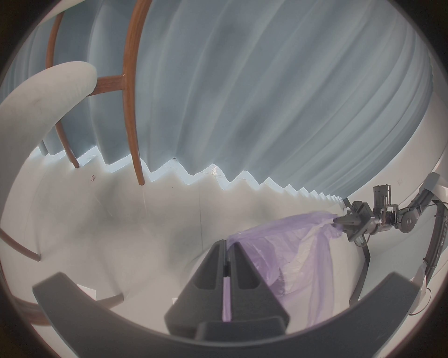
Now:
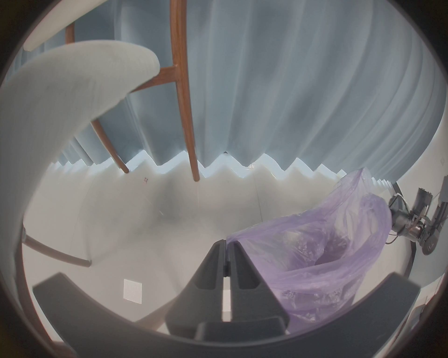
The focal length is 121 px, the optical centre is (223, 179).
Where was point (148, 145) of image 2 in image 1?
[98, 142]
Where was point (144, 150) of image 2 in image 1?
[96, 146]
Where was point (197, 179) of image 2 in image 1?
[141, 183]
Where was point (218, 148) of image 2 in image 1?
[166, 154]
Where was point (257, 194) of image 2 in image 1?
[200, 202]
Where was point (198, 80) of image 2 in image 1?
[149, 88]
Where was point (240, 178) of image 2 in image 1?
[185, 185]
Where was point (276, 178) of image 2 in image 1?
[222, 188]
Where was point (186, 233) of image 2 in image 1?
[126, 235]
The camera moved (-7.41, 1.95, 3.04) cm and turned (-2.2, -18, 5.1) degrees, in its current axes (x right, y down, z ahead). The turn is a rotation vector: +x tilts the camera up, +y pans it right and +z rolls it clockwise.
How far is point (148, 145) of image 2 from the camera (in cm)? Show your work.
Match in image 1: (98, 142)
Lens distortion: too large to triangulate
Estimated depth ≈ 43.1 cm
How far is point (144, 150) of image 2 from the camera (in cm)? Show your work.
Match in image 1: (96, 146)
Lens distortion: too large to triangulate
Estimated depth ≈ 55.8 cm
